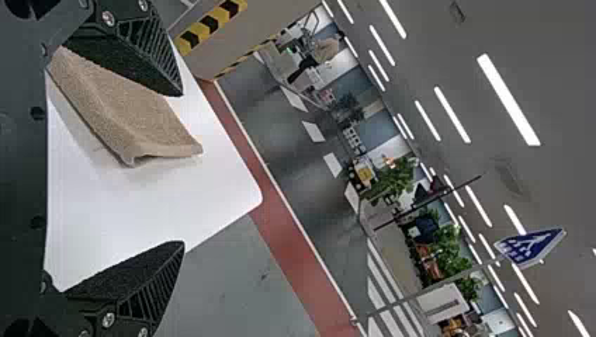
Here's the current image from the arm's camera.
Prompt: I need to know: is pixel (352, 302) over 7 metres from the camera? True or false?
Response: false

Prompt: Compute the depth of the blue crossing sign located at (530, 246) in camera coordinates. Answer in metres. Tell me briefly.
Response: Depth: 2.51 metres.

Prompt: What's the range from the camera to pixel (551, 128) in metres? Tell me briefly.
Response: That's 3.16 metres.

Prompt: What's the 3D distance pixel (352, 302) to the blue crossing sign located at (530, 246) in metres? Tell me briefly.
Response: Somewhere around 1.82 metres.

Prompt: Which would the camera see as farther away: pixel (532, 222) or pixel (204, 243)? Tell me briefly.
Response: That's pixel (532, 222).

